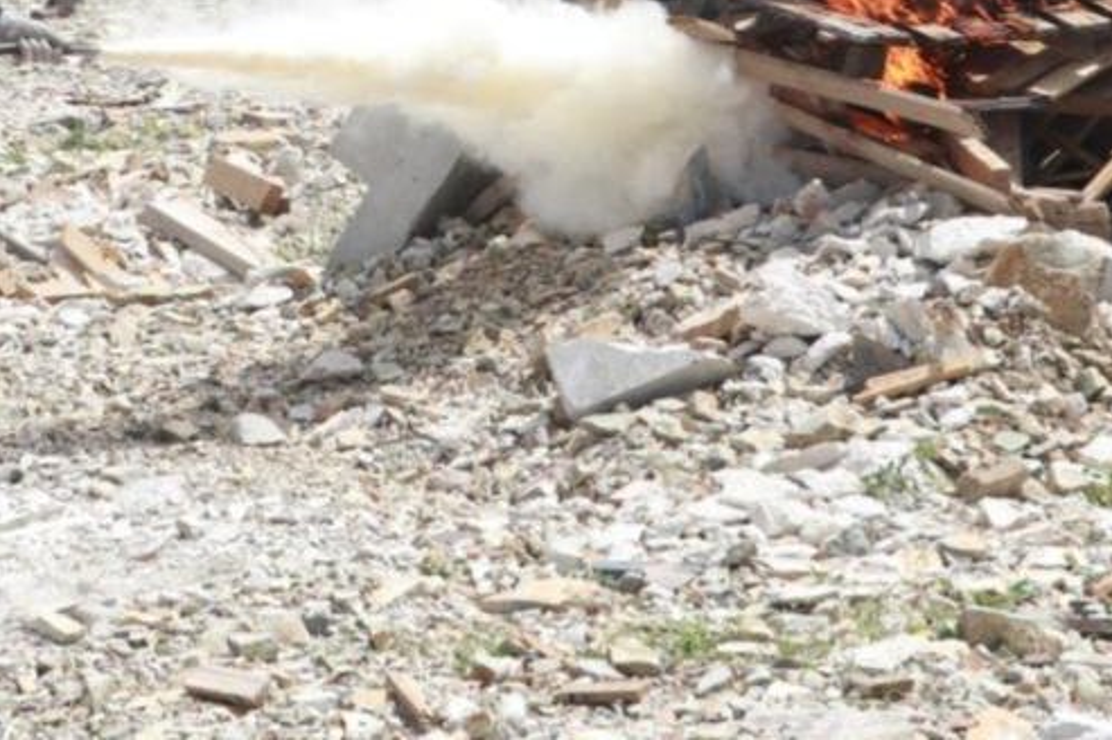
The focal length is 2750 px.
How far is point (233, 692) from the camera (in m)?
4.879
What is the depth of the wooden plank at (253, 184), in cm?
930.5
